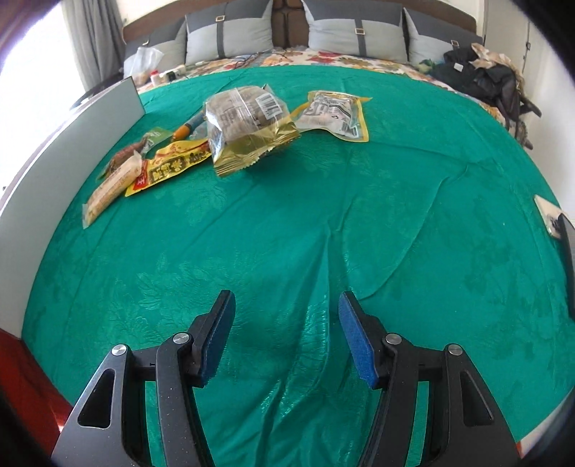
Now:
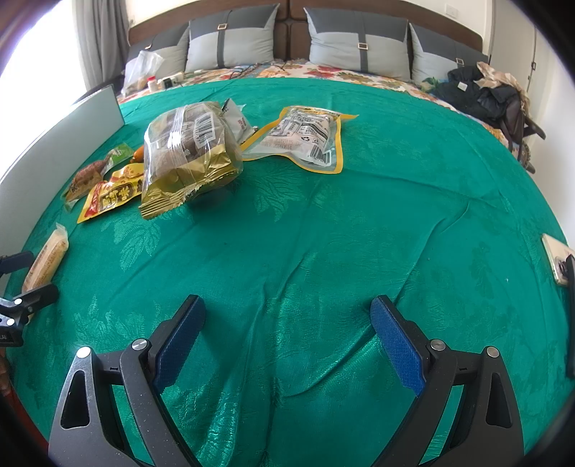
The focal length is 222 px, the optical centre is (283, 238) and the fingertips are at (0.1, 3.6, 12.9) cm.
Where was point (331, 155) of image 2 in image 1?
[357, 129]
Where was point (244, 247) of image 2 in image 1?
[305, 196]
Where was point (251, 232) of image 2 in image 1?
[307, 186]
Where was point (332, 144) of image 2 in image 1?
[356, 121]
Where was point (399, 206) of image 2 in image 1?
[414, 167]
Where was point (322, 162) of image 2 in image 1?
[351, 135]
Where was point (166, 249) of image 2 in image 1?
[237, 203]
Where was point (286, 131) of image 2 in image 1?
[318, 111]
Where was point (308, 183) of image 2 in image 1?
[342, 151]
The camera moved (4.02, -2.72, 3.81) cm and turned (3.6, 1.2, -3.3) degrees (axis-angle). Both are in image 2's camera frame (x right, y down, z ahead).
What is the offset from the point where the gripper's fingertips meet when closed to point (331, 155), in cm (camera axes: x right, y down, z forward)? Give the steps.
In image 1: (357, 129)
Lens distortion: too large to triangulate
Depth ≈ 17.3 cm
Right of the camera ≈ 4.0 cm
Down from the camera ≈ -7.0 cm
From the fingertips = (right, down, depth) - fingertips = (4.0, -7.0, 17.3) - (0.1, 3.6, 12.9) = (3.9, -10.6, 4.4) cm
Would the fingertips close on that exact spot? no
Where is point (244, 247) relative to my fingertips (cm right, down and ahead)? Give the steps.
In image 1: (305, 196)
Lens distortion: small
Corrected for the turn = (305, 196) rotated by (-3.6, -1.2, 3.3) degrees = (302, 212)
Disparity in x = 302 - 244 = 58 px
Pixels from centre = 302 - 283 = 19 px
Depth = (focal length × move right - pixels from centre × move ahead) / disparity = (222 × 4.02 - 19 × 3.81) / 58 = (892.44 - 72.39) / 58 = 820.05 / 58 = 14.1 cm
Right of the camera = (x - centre x) × depth / focal length = (244 - 283) × 14.1 / 222 = -2.5 cm
Down from the camera = (y - centre y) × depth / focal length = (247 - 238) × 14.1 / 222 = 0.6 cm
From the fingertips = (right, down, depth) - fingertips = (-2.5, 0.6, 14.1) - (0.1, 3.6, 12.9) = (-2.6, -3.0, 1.2) cm
Would the fingertips close on that exact spot? no
